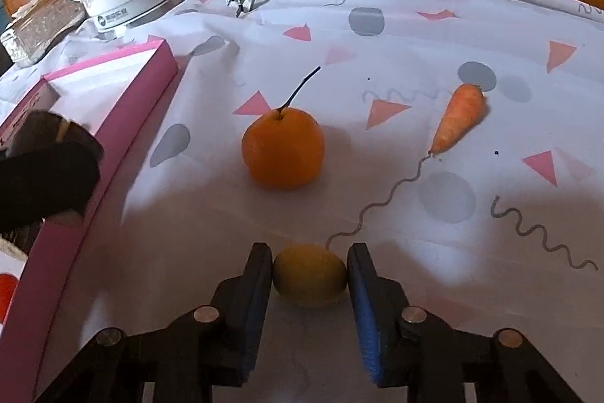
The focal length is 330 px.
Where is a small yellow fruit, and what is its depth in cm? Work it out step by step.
Location: (309, 275)
Edge pixels: (310, 243), (310, 307)
Size in pixels = 307 - 243 = 64 px
True size ≈ 2.3 cm
Distance = focal length × true size / size in pixels = 330 × 2.3 / 64 = 11.9 cm
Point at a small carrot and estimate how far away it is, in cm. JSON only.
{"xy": [459, 118], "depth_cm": 17.4}
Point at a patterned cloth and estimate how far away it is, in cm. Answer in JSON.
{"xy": [554, 123], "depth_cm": 17.6}
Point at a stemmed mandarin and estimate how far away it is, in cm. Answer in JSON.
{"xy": [282, 147], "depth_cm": 14.8}
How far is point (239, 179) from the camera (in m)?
0.170
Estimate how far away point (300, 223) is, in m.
0.151
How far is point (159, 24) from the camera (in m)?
0.304
